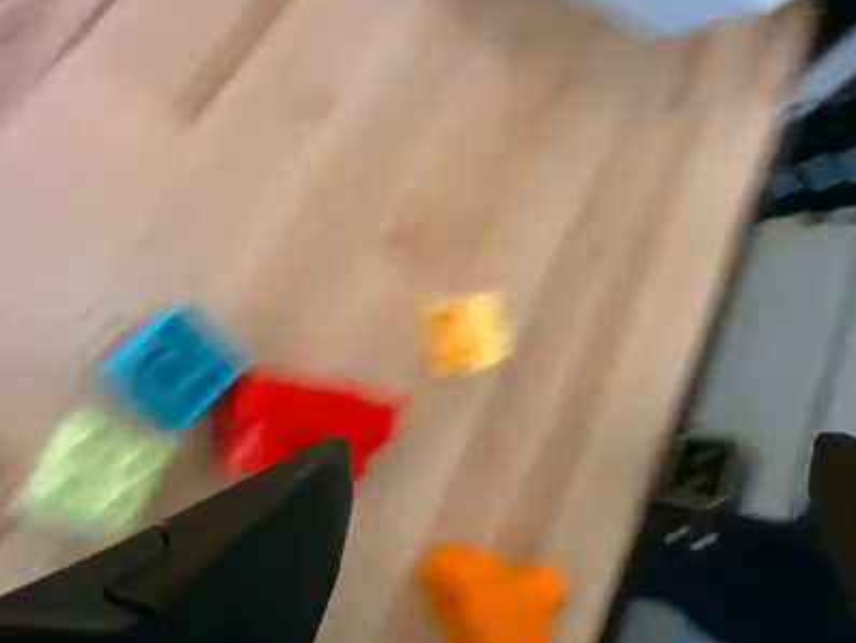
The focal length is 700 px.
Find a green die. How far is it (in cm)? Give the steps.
Pixel: (102, 464)
Endpoints: (68, 530), (122, 422)
Span in pixels = √((122 − 68)² + (530 − 422)²) = 121 px
Real span ≈ 3.6 cm
Distance from the camera = focal length × real span / span in pixels = 700 × 3.6 / 121 = 20.8 cm
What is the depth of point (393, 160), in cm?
32.0
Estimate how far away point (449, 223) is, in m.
0.34
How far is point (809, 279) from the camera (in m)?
2.26
